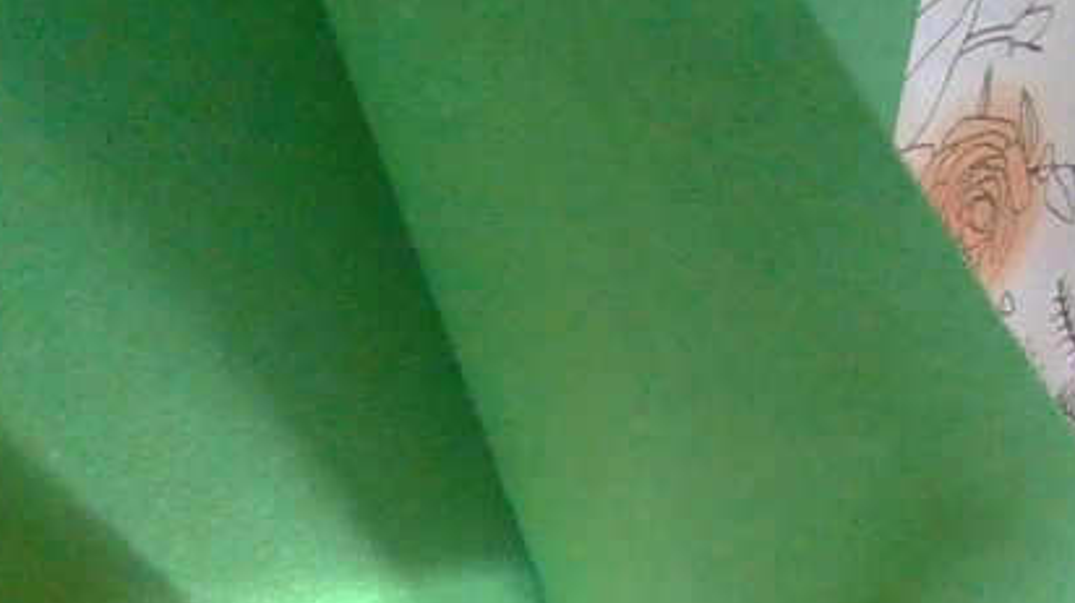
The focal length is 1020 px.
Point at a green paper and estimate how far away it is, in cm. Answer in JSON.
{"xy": [797, 484], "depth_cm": 8.0}
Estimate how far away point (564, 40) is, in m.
0.065
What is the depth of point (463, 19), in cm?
6.5
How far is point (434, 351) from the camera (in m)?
0.084
